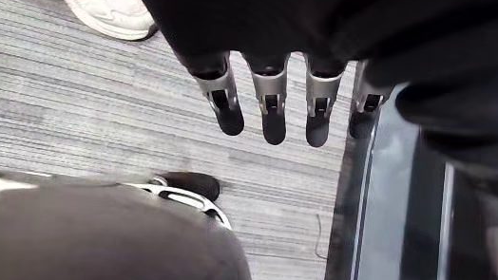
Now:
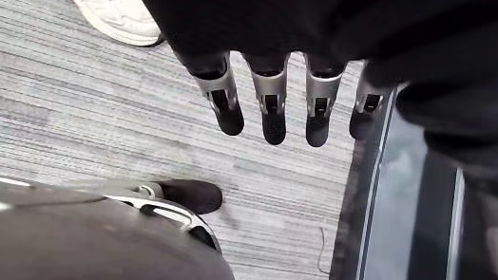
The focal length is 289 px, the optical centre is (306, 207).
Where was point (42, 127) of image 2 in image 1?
[37, 125]
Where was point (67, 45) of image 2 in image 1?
[58, 42]
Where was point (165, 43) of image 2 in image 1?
[157, 37]
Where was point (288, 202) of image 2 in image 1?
[284, 191]
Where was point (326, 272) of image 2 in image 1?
[323, 257]
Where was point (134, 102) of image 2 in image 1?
[128, 97]
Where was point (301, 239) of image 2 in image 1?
[298, 227]
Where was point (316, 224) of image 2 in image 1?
[313, 211]
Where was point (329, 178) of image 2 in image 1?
[323, 166]
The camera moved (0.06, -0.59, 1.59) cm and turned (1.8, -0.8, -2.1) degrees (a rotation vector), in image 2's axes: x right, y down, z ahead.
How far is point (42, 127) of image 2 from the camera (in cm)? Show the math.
Same point in image 1: (37, 125)
Lens distortion: small
Without the rotation = (37, 125) rotated by (-1.8, 0.8, 2.1) degrees = (50, 126)
Shift in x = 50 - 42 = 8 px, too small to triangulate
Estimated depth ≈ 49.6 cm
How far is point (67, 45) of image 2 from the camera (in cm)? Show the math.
Same point in image 1: (58, 42)
Lens distortion: small
Without the rotation = (58, 42) rotated by (-1.8, 0.8, 2.1) degrees = (75, 47)
Shift in x = 75 - 67 = 8 px, too small to triangulate
Estimated depth ≈ 50.8 cm
